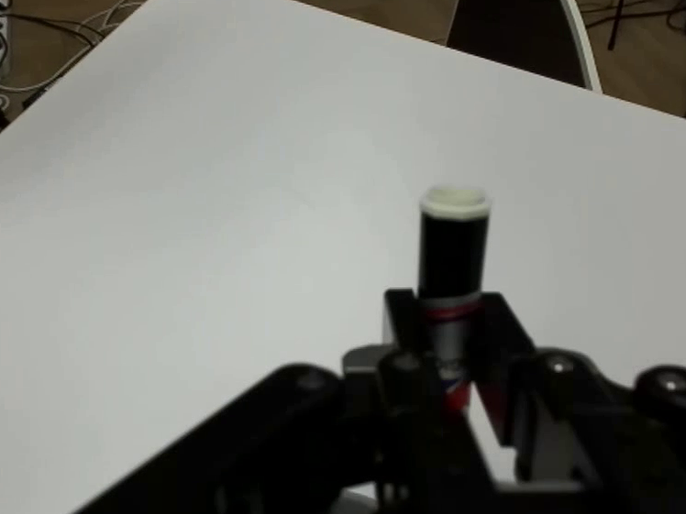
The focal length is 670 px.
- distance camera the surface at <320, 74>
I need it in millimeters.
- Looks like 609 mm.
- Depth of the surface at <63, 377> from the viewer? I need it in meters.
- About 0.405 m.
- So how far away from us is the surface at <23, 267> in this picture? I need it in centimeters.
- About 45.1 cm from the camera.
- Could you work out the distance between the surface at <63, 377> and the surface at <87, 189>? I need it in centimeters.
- Just about 15.8 cm.
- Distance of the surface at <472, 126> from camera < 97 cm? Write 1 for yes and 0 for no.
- 1
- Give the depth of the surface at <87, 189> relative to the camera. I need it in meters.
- Its depth is about 0.500 m.
